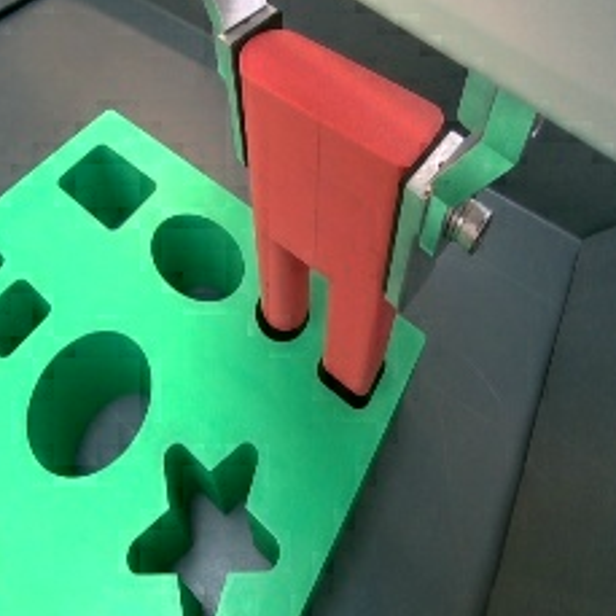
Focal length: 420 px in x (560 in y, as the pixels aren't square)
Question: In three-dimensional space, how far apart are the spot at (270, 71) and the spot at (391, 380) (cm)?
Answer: 11.5

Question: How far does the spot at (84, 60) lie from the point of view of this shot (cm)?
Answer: 37.7

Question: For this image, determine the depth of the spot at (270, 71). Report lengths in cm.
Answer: 12.3

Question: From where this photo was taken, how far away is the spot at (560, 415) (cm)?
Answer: 22.3

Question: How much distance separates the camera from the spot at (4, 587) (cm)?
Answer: 15.0

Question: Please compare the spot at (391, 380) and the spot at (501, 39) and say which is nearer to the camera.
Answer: spot at (501, 39)

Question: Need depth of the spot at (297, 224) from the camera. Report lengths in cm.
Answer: 14.4

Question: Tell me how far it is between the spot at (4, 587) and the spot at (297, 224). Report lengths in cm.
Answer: 14.3

